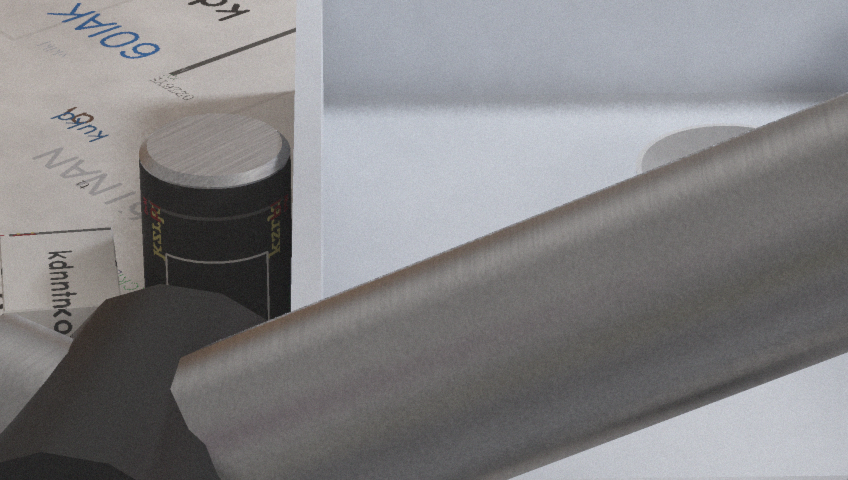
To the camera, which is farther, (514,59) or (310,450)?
(514,59)

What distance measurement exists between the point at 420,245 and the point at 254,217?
6.58 inches

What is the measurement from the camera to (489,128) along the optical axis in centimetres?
171.2

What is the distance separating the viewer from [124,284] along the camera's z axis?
1562 millimetres

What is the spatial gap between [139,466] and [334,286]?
0.652 m

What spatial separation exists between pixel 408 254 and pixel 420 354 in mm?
675

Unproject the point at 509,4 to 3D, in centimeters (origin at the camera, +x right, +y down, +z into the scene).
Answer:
(4.9, -13.5, 172.2)

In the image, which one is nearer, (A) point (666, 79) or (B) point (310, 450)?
(B) point (310, 450)

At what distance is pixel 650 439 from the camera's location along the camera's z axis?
4.697 feet

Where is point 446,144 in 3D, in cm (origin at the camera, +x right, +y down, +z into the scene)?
(1.3, -5.4, 169.5)

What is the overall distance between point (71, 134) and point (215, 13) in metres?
0.178

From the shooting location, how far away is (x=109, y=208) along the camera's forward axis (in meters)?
1.633

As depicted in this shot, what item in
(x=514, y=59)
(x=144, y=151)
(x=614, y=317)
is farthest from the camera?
(x=514, y=59)

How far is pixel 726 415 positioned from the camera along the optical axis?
145.1cm

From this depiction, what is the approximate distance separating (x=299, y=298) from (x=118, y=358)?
0.365m

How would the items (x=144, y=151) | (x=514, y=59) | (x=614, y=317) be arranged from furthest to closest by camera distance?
(x=514, y=59)
(x=144, y=151)
(x=614, y=317)

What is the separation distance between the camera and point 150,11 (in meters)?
1.853

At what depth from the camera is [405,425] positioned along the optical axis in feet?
2.997

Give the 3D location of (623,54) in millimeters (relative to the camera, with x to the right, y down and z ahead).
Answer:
(116, -108, 1740)

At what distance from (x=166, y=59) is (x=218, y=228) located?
0.370 meters

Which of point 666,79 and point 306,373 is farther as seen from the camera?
point 666,79

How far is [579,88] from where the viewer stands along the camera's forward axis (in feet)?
5.742

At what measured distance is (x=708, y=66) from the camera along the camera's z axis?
1.746 metres
